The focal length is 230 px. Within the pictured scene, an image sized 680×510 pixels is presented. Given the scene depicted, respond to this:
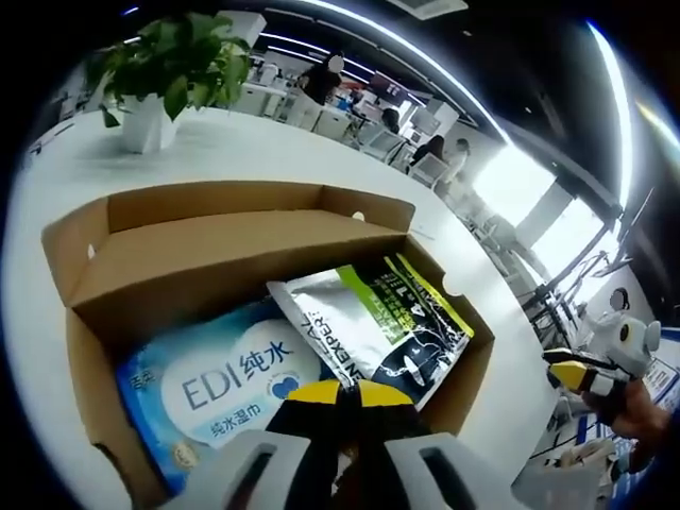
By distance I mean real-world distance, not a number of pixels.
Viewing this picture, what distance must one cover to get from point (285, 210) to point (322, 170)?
0.291 meters

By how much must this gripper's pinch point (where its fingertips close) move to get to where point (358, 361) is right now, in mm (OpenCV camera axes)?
(8, -1, 0)

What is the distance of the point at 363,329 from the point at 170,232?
17.4 centimetres

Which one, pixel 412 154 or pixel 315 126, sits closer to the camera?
pixel 315 126

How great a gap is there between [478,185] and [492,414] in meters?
5.012

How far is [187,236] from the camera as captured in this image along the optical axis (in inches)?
5.23

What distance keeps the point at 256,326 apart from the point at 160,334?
0.067 m

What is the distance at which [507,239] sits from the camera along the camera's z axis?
8.276ft

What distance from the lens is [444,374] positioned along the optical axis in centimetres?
15.2

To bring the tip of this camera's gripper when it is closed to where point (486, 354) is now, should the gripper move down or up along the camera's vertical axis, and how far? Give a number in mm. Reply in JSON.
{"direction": "down", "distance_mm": 23}

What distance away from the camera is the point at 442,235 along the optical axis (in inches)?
24.58

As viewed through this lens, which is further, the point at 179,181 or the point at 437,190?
the point at 437,190

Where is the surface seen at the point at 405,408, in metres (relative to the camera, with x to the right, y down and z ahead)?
(0.023, 0.055, 0.079)

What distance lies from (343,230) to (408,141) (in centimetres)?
353.8

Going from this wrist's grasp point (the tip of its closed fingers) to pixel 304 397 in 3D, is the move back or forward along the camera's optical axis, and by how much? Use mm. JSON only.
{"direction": "back", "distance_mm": 37}

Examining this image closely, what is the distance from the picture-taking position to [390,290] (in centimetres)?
18.2

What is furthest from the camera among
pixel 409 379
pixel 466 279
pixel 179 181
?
pixel 466 279

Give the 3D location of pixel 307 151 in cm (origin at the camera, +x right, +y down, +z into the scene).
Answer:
(-12.3, -36.2, 56.8)

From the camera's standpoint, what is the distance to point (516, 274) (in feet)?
5.842

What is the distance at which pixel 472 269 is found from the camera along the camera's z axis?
1.882ft

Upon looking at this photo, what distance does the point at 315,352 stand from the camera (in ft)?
0.442

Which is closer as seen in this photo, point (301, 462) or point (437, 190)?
point (301, 462)

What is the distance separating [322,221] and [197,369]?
7.10 inches

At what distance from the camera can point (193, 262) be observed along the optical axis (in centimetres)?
9.5

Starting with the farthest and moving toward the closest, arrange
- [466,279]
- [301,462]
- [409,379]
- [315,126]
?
[315,126]
[466,279]
[409,379]
[301,462]

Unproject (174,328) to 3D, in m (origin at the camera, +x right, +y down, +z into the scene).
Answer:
(-0.109, 0.033, 0.105)

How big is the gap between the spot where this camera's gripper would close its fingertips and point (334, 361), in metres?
0.009
